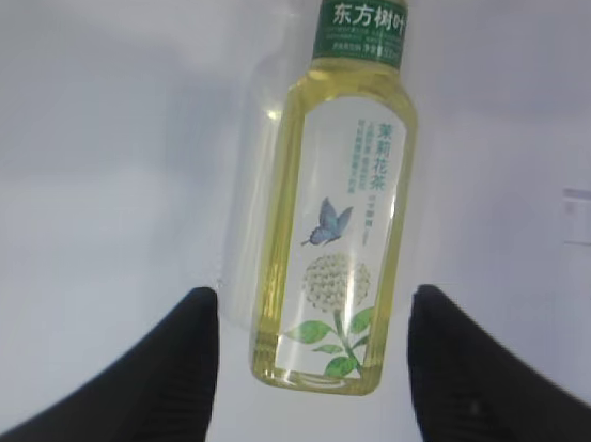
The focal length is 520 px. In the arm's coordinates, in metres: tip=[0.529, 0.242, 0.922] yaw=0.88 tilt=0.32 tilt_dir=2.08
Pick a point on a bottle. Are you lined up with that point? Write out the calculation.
Bottle: at (337, 182)
Going straight down, the gripper lands at: (282, 242)
Gap right in the picture ≈ 0.022 m
Gap up in the picture ≈ 0.026 m
Picture right, in the arm's axes = (cos(yaw), sin(yaw)) = (cos(0.88), sin(0.88)) = (0.637, 0.771)
Picture up, in the arm's axes = (-sin(yaw), cos(yaw)) = (-0.771, 0.637)
Move = gap right × picture right + gap up × picture up = 0.022 × (0.637, 0.771) + 0.026 × (-0.771, 0.637) = (-0.006, 0.034) m
Target = tip + move = (0.529, 0.242) + (-0.006, 0.034) = (0.523, 0.276) m
Distance to move = √((-0.006)² + 0.034²) = 0.035 m
Lined up (within 0.02 m)? 0.035 ≥ 0.02, so no
